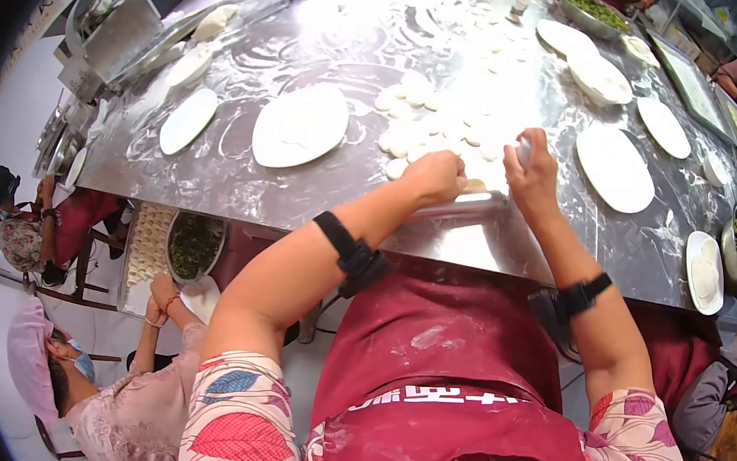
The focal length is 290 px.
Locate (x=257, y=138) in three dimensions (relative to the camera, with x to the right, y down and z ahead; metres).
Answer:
(-0.209, -0.170, 0.492)

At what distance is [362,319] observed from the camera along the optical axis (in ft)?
1.398

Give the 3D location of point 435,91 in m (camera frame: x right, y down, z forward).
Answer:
(0.118, -0.262, 0.490)

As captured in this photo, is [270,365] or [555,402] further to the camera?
[555,402]

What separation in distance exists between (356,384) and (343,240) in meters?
0.203

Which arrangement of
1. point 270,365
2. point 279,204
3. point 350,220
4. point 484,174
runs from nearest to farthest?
point 270,365, point 350,220, point 484,174, point 279,204

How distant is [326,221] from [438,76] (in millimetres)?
403

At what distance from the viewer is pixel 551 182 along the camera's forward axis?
29.6 centimetres

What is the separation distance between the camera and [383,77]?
0.521 meters

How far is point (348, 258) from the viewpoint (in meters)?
0.286

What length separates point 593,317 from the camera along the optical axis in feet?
0.807

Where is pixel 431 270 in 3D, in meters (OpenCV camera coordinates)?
(0.105, 0.067, 0.475)

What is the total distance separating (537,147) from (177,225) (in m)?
0.950

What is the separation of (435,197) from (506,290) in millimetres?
197

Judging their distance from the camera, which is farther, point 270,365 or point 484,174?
point 484,174

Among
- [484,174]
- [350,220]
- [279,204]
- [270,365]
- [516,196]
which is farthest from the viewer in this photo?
[279,204]

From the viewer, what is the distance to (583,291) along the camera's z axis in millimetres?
258

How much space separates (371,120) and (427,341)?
0.374 m

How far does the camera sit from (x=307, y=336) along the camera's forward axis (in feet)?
3.021

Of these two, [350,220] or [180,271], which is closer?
[350,220]

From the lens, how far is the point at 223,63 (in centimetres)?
63.0

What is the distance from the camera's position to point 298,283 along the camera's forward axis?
0.261 metres

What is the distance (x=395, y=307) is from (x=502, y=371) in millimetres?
184
